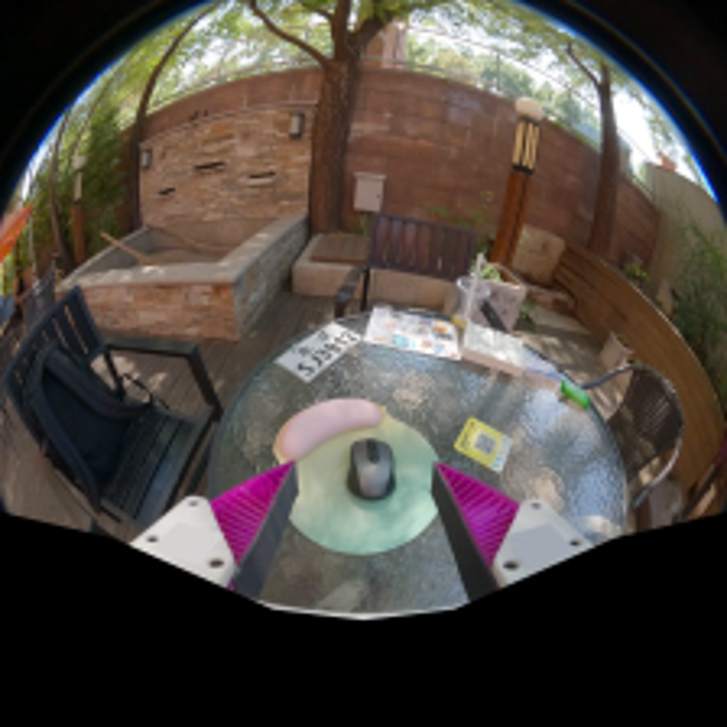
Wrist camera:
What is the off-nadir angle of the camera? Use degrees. 51
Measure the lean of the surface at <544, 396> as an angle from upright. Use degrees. 90
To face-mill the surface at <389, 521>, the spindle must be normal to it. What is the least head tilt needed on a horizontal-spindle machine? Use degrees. 89
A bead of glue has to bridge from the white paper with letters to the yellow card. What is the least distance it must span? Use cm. 26.3
